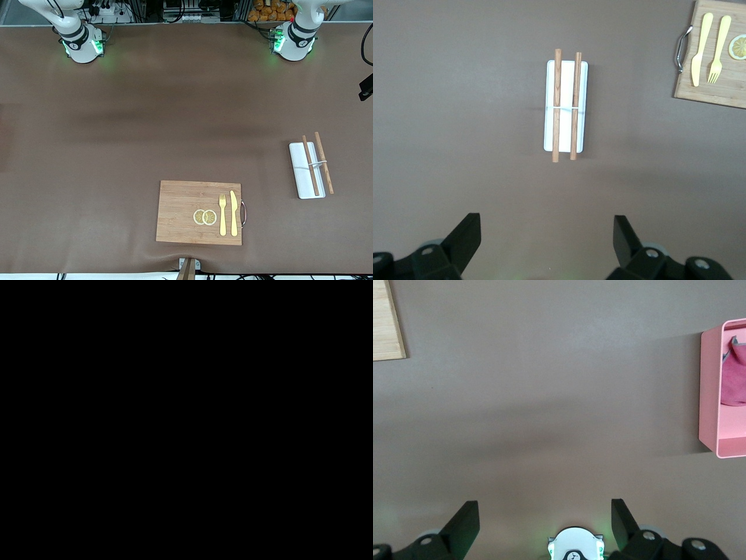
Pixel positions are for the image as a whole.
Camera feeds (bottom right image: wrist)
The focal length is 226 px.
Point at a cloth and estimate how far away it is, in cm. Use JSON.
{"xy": [734, 378], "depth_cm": 56.7}
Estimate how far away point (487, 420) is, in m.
0.67
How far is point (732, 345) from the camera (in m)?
0.57
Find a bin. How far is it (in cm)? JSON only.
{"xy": [709, 385], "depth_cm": 56.2}
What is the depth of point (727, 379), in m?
0.57
